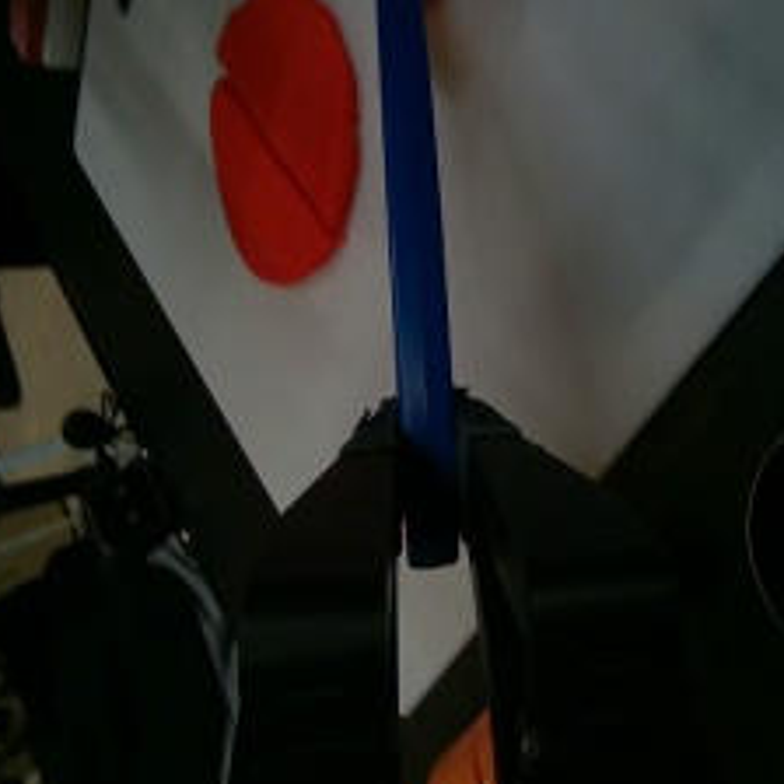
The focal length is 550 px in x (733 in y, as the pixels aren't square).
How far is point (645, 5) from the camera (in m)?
0.167
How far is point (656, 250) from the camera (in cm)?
17.4
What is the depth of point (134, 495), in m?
0.388
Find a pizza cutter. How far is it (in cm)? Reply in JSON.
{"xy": [411, 229], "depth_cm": 12.7}
